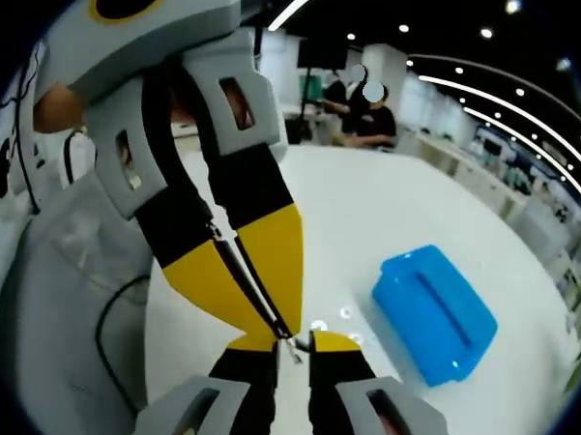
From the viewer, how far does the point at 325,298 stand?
0.746 feet

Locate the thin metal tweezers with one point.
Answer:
[296, 355]

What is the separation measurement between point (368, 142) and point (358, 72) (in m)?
1.107

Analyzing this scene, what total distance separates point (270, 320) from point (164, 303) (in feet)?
0.638

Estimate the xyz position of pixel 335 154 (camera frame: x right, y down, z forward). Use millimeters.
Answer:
(167, -235, 720)

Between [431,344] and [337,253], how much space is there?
0.186 m

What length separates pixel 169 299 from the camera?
19.7 centimetres

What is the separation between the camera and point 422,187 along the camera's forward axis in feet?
1.941

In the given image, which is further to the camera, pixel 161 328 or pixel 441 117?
pixel 441 117

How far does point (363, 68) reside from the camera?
1924mm

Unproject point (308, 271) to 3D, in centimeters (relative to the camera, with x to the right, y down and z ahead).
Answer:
(2.4, 7.0, 26.1)

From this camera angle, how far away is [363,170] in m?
0.614

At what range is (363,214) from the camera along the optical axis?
0.394 metres

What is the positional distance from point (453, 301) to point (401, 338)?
10.6cm

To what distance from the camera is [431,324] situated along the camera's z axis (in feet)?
0.632

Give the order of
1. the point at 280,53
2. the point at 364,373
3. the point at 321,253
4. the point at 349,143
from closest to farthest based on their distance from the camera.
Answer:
1. the point at 364,373
2. the point at 321,253
3. the point at 349,143
4. the point at 280,53

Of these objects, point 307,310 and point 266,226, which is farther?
point 307,310

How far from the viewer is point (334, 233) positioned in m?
0.333
